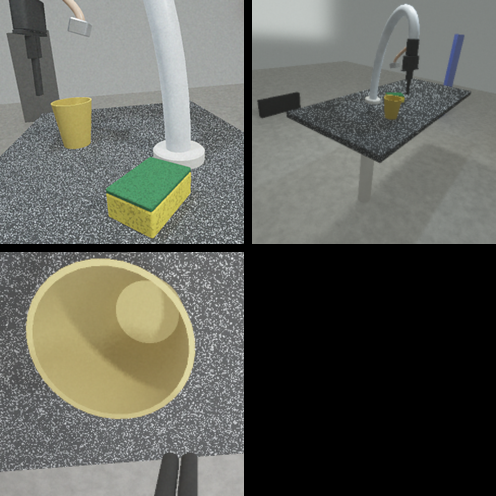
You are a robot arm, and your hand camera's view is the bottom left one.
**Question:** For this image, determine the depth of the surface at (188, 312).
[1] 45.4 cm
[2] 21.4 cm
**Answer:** [2] 21.4 cm

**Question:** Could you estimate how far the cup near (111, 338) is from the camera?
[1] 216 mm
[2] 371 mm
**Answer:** [1] 216 mm

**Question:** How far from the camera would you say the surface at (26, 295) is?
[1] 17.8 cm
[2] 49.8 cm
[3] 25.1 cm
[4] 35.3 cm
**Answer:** [3] 25.1 cm

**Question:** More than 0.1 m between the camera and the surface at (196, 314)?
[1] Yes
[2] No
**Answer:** [1] Yes

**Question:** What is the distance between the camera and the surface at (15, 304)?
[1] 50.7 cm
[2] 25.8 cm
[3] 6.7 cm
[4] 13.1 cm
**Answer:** [2] 25.8 cm

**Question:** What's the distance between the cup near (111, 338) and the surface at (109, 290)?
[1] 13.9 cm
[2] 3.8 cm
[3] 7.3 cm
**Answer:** [2] 3.8 cm

